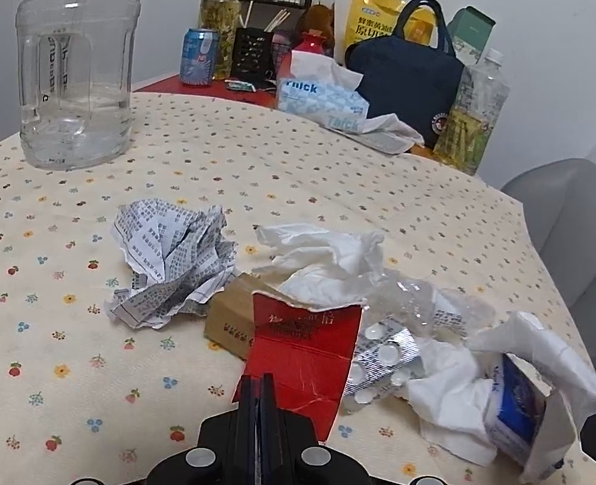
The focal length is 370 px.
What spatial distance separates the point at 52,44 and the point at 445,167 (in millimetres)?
542

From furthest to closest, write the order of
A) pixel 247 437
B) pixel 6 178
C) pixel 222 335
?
pixel 6 178
pixel 222 335
pixel 247 437

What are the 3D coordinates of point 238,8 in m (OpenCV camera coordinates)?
(-0.109, -0.513, 0.677)

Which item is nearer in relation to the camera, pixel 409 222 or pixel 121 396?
pixel 121 396

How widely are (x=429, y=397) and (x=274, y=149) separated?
0.346 m

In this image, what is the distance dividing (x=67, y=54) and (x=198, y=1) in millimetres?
786

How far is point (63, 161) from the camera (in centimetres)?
29.3

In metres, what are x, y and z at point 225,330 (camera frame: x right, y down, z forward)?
(-0.036, 0.043, 0.177)

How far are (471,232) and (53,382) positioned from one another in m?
0.427

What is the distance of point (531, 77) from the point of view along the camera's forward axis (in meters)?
0.842

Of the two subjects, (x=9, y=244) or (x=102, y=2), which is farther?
(x=102, y=2)

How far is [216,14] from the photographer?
2.143ft

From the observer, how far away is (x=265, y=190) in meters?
0.339

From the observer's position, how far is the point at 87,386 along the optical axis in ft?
0.466

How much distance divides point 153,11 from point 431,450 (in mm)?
1151

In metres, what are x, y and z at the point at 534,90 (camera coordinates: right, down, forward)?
(0.709, -0.471, 0.859)

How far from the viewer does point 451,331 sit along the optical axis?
0.603ft

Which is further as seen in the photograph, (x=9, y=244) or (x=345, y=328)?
(x=9, y=244)

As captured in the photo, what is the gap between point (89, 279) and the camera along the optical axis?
7.75 inches

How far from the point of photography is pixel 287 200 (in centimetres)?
33.2

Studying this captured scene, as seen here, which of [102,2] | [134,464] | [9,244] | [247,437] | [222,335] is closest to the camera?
[247,437]

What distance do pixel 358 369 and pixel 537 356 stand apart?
0.090 meters

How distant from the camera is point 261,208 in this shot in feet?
1.024
